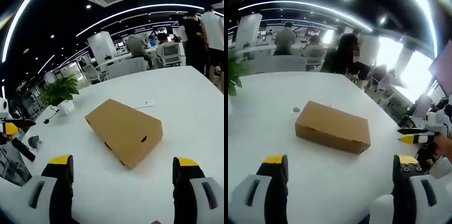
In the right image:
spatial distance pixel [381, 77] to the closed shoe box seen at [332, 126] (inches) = 113
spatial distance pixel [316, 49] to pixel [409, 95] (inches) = 106
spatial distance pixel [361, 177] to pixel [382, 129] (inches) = 15
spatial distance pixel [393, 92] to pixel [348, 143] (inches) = 94
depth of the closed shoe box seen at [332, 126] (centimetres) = 37
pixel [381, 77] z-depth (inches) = 106
